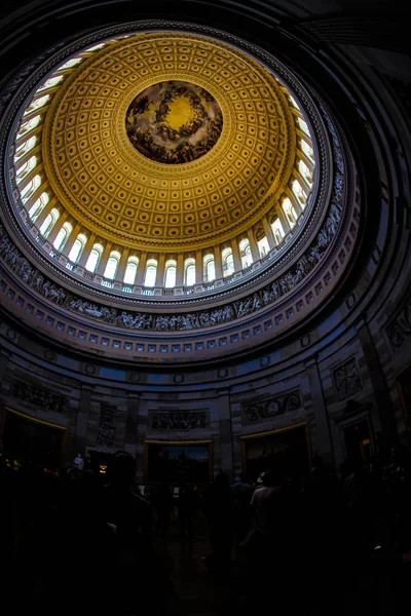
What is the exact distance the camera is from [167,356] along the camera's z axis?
23.9m

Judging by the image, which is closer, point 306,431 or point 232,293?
point 306,431

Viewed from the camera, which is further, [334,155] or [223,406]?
[223,406]

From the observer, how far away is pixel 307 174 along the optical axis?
23625mm

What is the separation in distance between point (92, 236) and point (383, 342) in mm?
22694

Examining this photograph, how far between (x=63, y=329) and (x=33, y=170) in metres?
11.4

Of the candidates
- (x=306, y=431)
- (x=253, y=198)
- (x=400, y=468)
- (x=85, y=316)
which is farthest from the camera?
(x=253, y=198)

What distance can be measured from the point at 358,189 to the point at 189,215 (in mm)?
17886

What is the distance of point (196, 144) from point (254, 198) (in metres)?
6.94

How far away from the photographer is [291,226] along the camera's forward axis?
2459 centimetres

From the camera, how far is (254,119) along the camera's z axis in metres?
27.1

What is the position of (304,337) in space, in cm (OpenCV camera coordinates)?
(540, 159, 1908)

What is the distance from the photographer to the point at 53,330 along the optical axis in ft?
71.4

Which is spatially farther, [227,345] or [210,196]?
[210,196]

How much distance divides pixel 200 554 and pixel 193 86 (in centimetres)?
3000

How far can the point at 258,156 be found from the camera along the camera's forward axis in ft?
91.7

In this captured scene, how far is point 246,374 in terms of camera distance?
21.3 meters

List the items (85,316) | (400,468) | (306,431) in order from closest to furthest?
(400,468) → (306,431) → (85,316)

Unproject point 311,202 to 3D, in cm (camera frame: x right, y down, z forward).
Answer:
(618, -612, 2038)

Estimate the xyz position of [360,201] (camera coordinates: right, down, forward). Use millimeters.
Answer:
(6641, -4567, 15047)

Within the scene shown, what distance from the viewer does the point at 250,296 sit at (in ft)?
78.5

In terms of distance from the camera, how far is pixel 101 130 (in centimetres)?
2784

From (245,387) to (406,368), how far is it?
10.5 m
